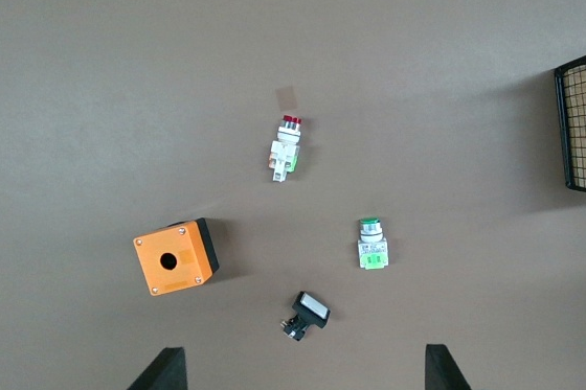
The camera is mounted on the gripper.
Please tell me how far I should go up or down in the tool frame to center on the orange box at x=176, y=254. Down: 3.1cm.
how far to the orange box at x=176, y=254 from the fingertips 37.7cm.
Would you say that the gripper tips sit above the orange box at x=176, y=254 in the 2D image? No.
